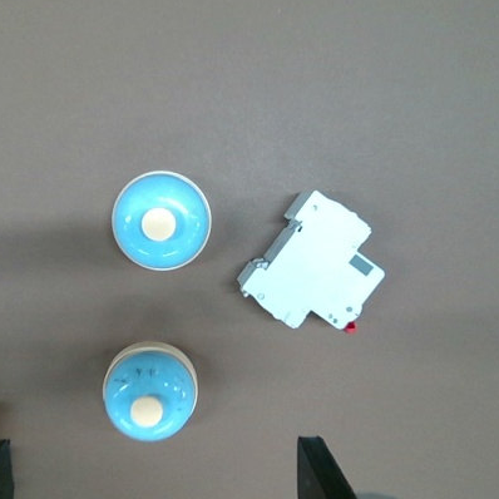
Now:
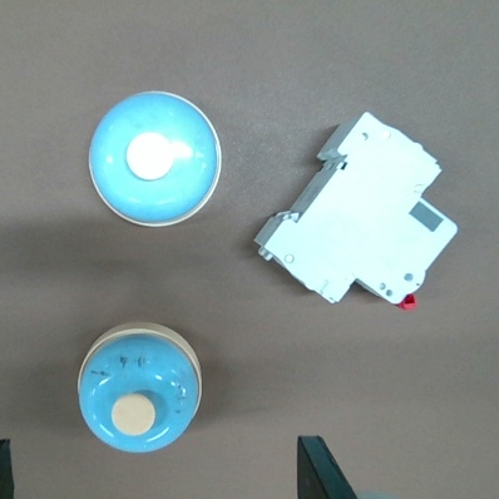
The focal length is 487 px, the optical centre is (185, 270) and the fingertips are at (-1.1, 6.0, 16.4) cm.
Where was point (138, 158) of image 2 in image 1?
[149, 226]
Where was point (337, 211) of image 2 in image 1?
[297, 261]
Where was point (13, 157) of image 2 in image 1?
[54, 216]
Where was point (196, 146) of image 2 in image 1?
[192, 213]
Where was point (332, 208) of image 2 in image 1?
[293, 259]
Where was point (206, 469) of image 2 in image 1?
[201, 454]
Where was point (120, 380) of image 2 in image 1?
[136, 386]
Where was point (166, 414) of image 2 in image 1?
[170, 411]
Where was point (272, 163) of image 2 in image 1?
[250, 220]
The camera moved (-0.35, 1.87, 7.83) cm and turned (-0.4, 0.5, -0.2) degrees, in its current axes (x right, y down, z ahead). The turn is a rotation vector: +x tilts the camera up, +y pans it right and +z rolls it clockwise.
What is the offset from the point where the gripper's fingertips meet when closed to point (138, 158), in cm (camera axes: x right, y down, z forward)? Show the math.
In image 1: (149, 226)
Lens distortion: small
Without the rotation = (149, 226) rotated by (0.4, -0.5, 0.2) degrees = (145, 222)
Shift in y = 222 - 158 = 64 px
Pixels from centre = 222 - 270 = -48 px
Depth = (focal length * move down - pixels from centre * move ahead) / shift = (487 * 1.87 - (-48) * 7.83) / 64 = (910.69 - (-375.84)) / 64 = 1286.53 / 64 = 20.1 cm
Right of the camera = (x - centre x) * depth / focal length = (138 - 185) * 20.1 / 487 = -1.9 cm
Down from the camera = (y - centre y) * depth / focal length = (158 - 270) * 20.1 / 487 = -4.6 cm
From the fingertips = (right, down, depth) - fingertips = (-1.9, -4.6, 20.1) - (-1.1, 6.0, 16.4) = (-0.8, -10.6, 3.7) cm
Between the fingers? no
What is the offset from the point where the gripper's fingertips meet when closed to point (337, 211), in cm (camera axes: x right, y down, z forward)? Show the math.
In image 1: (297, 261)
Lens distortion: small
Without the rotation = (297, 261) rotated by (0.4, -0.5, 0.2) degrees = (293, 258)
Shift in y = 258 - 211 = 47 px
Pixels from centre = 258 - 270 = -12 px
Depth = (focal length * move down - pixels from centre * move ahead) / shift = (487 * 1.87 - (-12) * 7.83) / 47 = (910.69 - (-93.96)) / 47 = 1004.65 / 47 = 21.4 cm
Right of the camera = (x - centre x) * depth / focal length = (337 - 185) * 21.4 / 487 = 6.7 cm
Down from the camera = (y - centre y) * depth / focal length = (211 - 270) * 21.4 / 487 = -2.6 cm
From the fingertips = (right, down, depth) - fingertips = (6.7, -2.6, 21.4) - (-1.1, 6.0, 16.4) = (7.8, -8.6, 5.0) cm
Between the fingers? no
